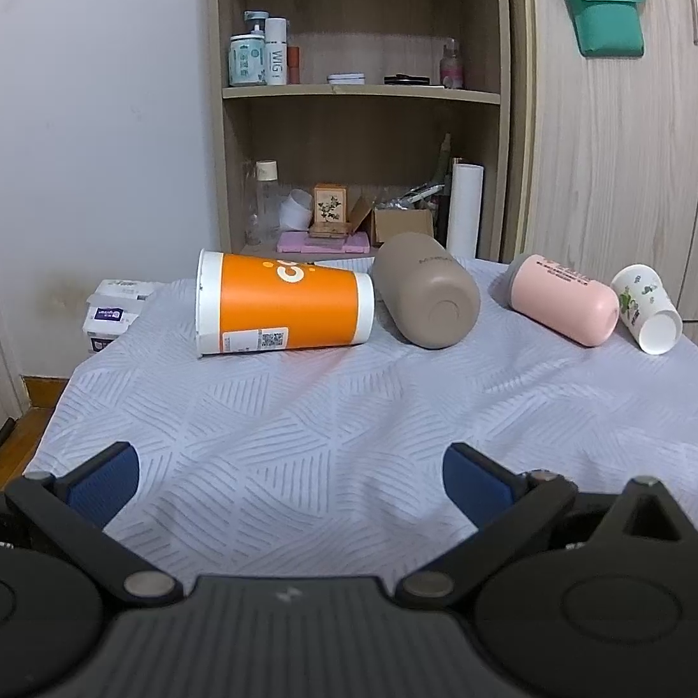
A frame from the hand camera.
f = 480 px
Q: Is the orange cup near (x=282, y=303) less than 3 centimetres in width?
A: No.
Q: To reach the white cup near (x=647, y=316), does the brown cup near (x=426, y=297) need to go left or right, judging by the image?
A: Right.
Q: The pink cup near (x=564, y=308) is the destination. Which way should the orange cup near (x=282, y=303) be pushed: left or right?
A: Right.
